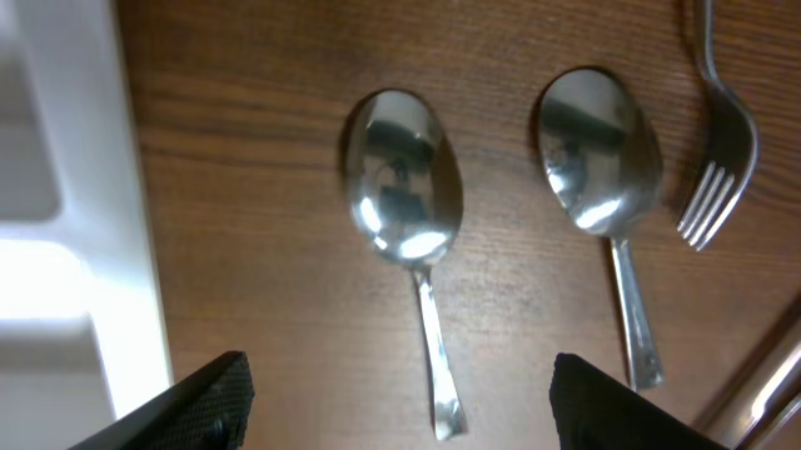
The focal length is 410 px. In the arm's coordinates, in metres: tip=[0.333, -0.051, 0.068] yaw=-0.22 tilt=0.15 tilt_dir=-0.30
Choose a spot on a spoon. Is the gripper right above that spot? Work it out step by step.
Spoon: at (598, 148)
Going straight down, the gripper lands at: (371, 234)
Gap right in the image ≈ 0.092 m
Gap up in the image ≈ 0.031 m
Image right, in the arm's axes = (cos(yaw), sin(yaw)) = (cos(-0.22), sin(-0.22)) = (0.976, -0.218)
Image up, in the arm's axes = (-sin(yaw), cos(yaw)) = (0.218, 0.976)
Move = gap right × image right + gap up × image up = 0.092 × (0.976, -0.218) + 0.031 × (0.218, 0.976) = (0.097, 0.010) m
New position = tip + move = (0.333, -0.051) + (0.097, 0.010) = (0.430, -0.041) m
Distance to move = √(0.097² + 0.010²) = 0.098 m
Lined up (within 0.02 m)? 0.098 ≥ 0.02, so no
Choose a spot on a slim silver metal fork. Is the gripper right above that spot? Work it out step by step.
Slim silver metal fork: at (732, 145)
Going straight down, the gripper lands at: (371, 234)
Gap right in the image ≈ 0.155 m
Gap up in the image ≈ 0.030 m
Image right, in the arm's axes = (cos(yaw), sin(yaw)) = (cos(-0.22), sin(-0.22)) = (0.976, -0.218)
Image up, in the arm's axes = (-sin(yaw), cos(yaw)) = (0.218, 0.976)
Move = gap right × image right + gap up × image up = 0.155 × (0.976, -0.218) + 0.030 × (0.218, 0.976) = (0.158, -0.005) m
New position = tip + move = (0.333, -0.051) + (0.158, -0.005) = (0.491, -0.056) m
Distance to move = √(0.158² + (-0.005)²) = 0.158 m
Lined up (within 0.02 m)? 0.158 ≥ 0.02, so no
